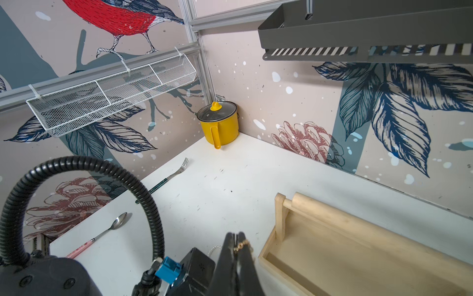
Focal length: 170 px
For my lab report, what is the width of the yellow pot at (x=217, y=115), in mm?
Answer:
It's about 149mm across.
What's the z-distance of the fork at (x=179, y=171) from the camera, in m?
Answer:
Roughly 0.631m.
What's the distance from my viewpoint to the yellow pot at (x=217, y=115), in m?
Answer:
It's about 0.657m away.
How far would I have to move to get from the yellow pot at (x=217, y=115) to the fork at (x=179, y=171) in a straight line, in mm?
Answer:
Straight line: 247mm.
